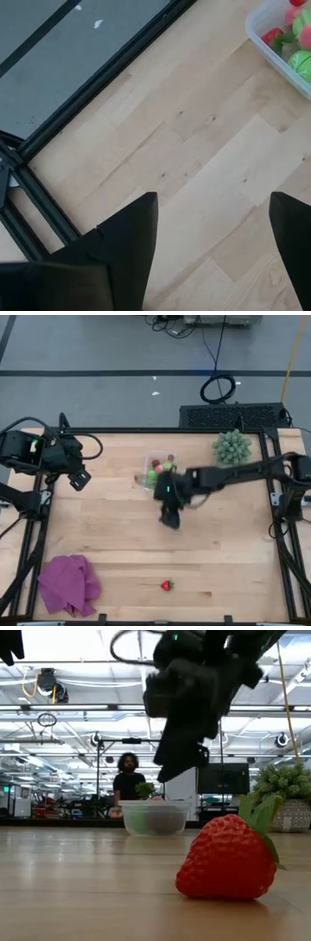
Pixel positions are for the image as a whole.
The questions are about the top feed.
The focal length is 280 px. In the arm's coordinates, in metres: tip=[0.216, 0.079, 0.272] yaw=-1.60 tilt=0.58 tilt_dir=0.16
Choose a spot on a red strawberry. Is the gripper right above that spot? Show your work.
Red strawberry: pixel (272, 36)
Where the gripper would land: (223, 217)
Error right in the picture ≈ 0.076 m
Error up in the picture ≈ 0.252 m
Picture right, in the arm's axes = (cos(yaw), sin(yaw)) = (cos(-1.60), sin(-1.60)) = (-0.029, -1.000)
Picture up, in the arm's axes = (-sin(yaw), cos(yaw)) = (1.000, -0.029)
Move = error right × picture right + error up × picture up = 0.076 × (-0.029, -1.000) + 0.252 × (1.000, -0.029) = (0.250, -0.083) m
Target = tip + move = (0.216, 0.079) + (0.250, -0.083) = (0.466, -0.004) m
Distance to move = √(0.250² + (-0.083)²) = 0.263 m
Lined up (within 0.02 m)? 0.263 ≥ 0.02, so no
